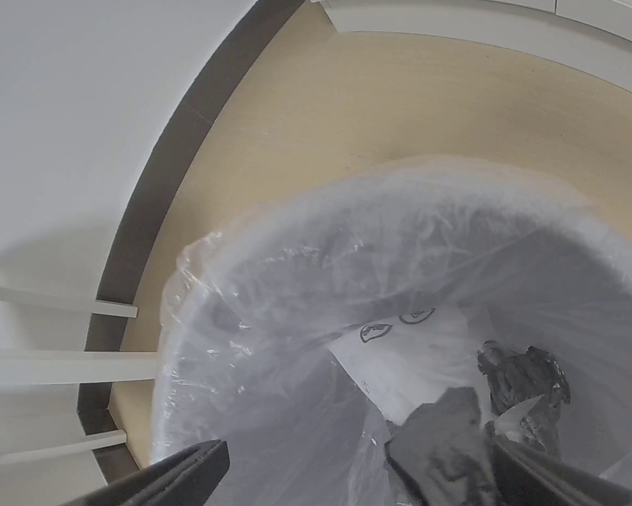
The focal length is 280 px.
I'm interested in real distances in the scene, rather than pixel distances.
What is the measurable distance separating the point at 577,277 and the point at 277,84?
0.63 meters

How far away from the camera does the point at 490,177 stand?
0.227 ft

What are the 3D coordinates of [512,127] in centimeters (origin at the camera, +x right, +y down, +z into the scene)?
(24.2, -17.2, 29.8)

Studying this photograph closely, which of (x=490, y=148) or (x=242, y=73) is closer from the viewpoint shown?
(x=490, y=148)

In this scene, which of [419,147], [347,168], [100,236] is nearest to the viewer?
[419,147]

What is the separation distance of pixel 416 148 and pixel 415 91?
0.358ft

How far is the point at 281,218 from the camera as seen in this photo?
0.10 metres

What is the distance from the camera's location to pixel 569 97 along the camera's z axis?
0.27 metres

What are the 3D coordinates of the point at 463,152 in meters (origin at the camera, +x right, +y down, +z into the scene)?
(0.182, -0.133, 0.323)

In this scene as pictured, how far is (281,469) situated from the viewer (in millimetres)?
141

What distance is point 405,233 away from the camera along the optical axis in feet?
0.29

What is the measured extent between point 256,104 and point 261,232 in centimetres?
57.1

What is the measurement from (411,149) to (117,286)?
668mm

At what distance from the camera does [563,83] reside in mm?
274

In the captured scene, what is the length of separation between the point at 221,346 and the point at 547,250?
131mm

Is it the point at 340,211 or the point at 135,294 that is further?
the point at 135,294

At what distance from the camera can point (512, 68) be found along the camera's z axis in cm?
31.7

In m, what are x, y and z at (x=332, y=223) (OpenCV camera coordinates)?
(0.005, -0.010, 0.096)

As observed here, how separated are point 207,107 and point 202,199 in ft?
0.74

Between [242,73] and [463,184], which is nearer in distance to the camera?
[463,184]

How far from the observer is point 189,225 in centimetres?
57.3

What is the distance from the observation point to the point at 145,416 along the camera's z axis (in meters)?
0.52

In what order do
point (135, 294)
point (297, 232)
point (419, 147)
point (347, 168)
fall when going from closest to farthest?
1. point (297, 232)
2. point (419, 147)
3. point (347, 168)
4. point (135, 294)
